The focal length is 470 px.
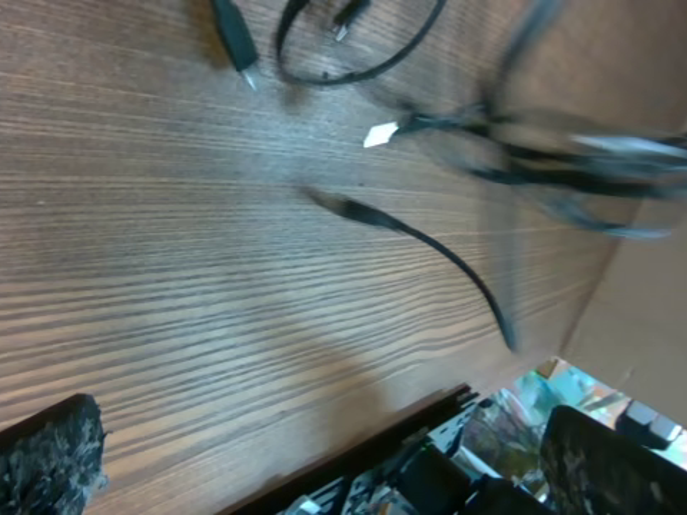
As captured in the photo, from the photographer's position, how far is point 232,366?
0.280m

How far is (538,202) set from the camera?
0.483 m

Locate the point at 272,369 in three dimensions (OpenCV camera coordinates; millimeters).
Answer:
(-47, 75, 309)

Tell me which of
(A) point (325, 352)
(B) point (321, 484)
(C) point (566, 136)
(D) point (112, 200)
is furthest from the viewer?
(C) point (566, 136)

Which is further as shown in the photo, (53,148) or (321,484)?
(321,484)

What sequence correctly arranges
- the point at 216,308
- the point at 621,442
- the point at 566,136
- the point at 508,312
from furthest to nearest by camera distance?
the point at 508,312 → the point at 566,136 → the point at 216,308 → the point at 621,442

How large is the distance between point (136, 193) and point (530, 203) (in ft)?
1.279

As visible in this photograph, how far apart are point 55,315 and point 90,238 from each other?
37 millimetres

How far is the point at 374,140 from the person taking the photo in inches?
10.79

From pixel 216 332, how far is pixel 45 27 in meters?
0.164

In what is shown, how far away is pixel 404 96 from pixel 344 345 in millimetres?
185

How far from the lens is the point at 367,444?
1.522ft

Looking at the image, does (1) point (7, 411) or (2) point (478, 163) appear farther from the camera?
(2) point (478, 163)

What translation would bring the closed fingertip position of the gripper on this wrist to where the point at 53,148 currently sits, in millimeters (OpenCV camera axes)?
(-100, -73, 67)

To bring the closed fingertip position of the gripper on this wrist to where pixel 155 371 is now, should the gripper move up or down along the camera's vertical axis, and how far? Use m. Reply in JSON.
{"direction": "down", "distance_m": 0.026}

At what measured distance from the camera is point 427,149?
313mm

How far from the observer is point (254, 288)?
0.262 metres

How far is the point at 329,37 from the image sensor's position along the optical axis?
0.221 metres

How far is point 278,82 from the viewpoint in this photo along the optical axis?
213mm

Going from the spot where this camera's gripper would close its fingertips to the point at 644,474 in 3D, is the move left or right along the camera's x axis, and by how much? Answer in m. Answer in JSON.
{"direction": "right", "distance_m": 0.048}

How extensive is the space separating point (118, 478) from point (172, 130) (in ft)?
0.653

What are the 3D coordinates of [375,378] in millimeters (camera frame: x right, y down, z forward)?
(29, 109, 418)

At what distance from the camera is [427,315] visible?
1.408 feet

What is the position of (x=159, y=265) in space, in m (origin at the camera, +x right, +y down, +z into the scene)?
(-0.086, 0.004, 0.213)

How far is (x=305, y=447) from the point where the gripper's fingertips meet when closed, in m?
0.319

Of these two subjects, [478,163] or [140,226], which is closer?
[140,226]

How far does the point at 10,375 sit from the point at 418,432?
40.1cm
